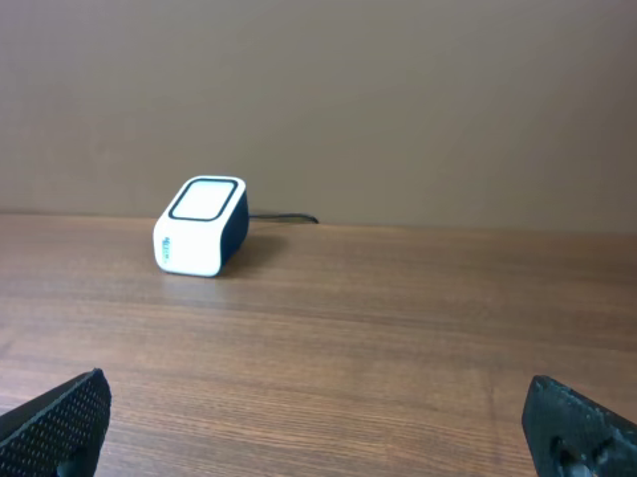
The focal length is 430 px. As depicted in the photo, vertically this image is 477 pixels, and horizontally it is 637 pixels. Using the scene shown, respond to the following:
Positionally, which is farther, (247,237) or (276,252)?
(247,237)

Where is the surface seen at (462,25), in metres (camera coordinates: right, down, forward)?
(0.167, -0.247, 0.496)

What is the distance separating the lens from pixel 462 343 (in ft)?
1.27

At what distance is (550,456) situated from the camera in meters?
0.09

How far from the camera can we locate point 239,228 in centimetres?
54.5

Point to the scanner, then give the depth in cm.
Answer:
(201,227), 50.0 cm

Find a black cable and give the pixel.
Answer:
[276, 216]

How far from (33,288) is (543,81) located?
2.150 feet

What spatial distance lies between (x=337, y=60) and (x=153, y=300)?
0.36 meters

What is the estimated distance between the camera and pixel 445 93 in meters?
0.53

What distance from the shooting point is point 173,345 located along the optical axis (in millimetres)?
402

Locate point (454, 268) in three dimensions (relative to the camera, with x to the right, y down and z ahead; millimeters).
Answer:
(161, 35, 508)

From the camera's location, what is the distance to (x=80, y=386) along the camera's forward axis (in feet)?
0.28

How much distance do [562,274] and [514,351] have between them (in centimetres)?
16.5

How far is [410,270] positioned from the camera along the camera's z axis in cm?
50.6

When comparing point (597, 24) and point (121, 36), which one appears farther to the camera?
point (121, 36)

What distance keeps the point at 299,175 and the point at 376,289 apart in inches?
8.87

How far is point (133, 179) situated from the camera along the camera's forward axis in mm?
670

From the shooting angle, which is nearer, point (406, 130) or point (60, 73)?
point (406, 130)
